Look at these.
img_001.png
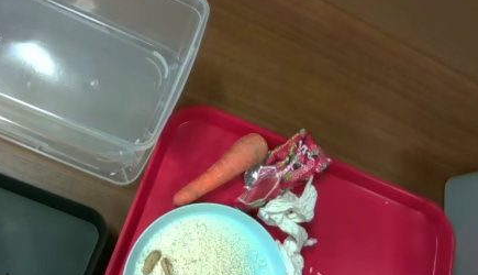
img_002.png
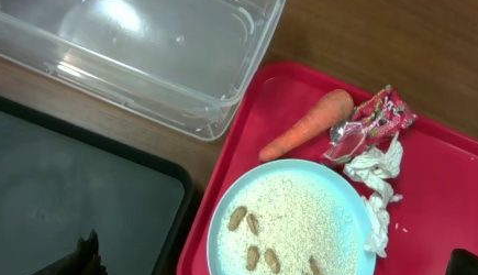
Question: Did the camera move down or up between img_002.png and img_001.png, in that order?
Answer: Up

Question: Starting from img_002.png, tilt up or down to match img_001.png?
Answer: Up

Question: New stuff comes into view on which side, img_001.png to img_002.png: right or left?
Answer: Left

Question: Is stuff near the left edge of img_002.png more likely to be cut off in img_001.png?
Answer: Yes

